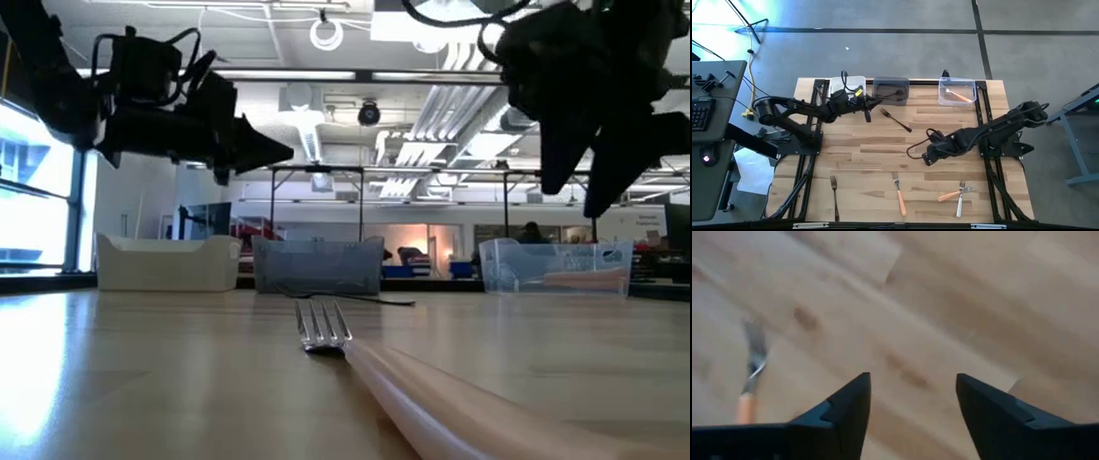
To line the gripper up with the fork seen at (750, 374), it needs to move 0.189 metres left.
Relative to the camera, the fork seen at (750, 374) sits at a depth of 0.246 metres.
